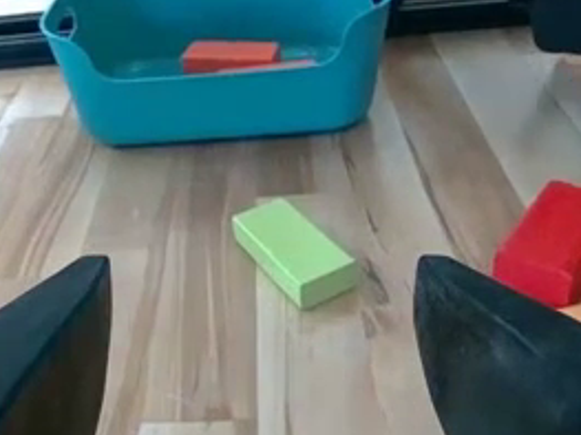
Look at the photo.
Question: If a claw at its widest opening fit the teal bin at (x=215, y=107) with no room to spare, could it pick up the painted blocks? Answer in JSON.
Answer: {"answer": "yes"}

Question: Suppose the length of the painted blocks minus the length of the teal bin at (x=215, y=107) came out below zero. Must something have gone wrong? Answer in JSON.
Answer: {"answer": "no"}

